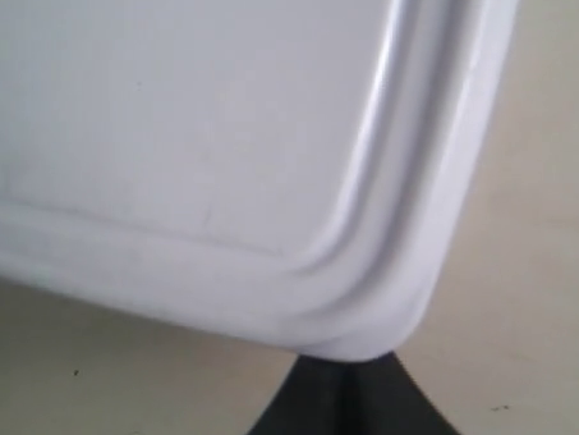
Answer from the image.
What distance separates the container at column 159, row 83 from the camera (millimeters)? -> 174
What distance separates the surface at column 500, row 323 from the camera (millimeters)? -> 148
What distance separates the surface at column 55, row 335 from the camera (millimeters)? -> 206
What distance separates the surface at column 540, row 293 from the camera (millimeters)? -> 144
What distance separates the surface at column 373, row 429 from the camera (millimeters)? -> 82
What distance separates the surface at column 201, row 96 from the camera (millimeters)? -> 169
